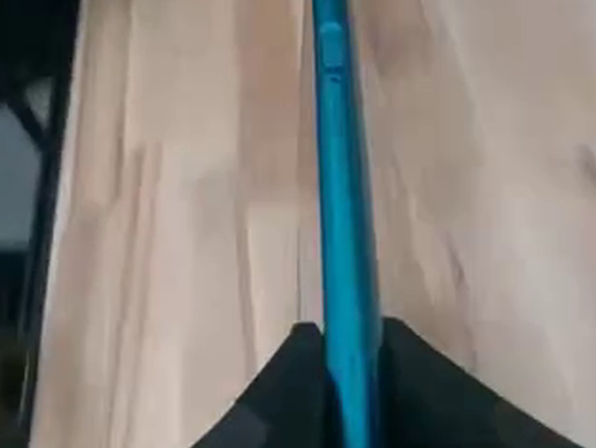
Looking through the camera, the surface at [143, 254] is about thirty-six centimetres away.
Between the surface at [560, 227] and the surface at [438, 16], the lens is nearest to the surface at [560, 227].
Of the surface at [141, 21] and the surface at [591, 33], the camera is farther from the surface at [141, 21].
Seen from the camera, the surface at [492, 18] lies at a depth of thirty-four centimetres.
The distance between the lens and the surface at [197, 374] is thirty-one centimetres.
